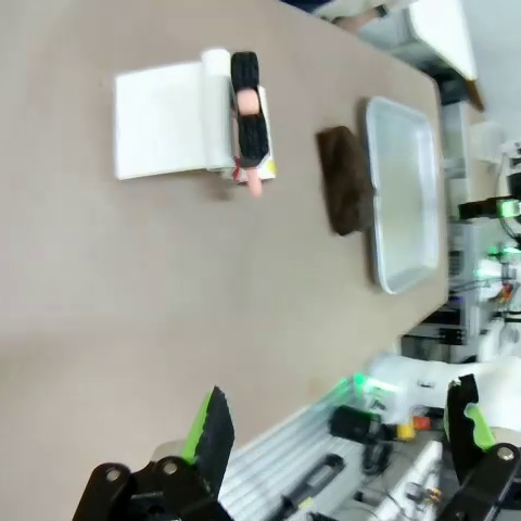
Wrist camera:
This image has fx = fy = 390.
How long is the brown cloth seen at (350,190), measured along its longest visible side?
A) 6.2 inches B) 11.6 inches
A
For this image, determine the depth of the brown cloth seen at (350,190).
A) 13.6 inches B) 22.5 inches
B
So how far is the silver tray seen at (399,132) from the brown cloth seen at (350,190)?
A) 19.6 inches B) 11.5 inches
B
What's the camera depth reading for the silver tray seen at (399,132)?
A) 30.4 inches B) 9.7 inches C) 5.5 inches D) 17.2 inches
A
